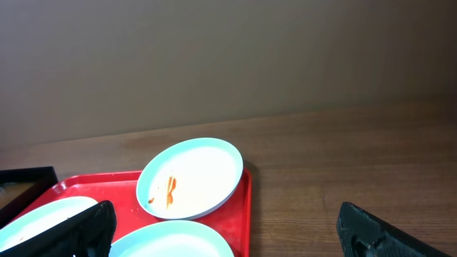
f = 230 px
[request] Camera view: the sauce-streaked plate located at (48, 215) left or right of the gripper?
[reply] left
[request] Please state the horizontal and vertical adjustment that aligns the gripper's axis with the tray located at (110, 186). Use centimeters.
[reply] left: 22.8 cm, down: 22.0 cm
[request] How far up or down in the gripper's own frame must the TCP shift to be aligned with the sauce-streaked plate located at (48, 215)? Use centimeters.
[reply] down: 22.3 cm
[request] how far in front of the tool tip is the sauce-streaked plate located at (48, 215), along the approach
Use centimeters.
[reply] 21.5 cm
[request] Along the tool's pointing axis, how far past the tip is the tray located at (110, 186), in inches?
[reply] 11.3 in
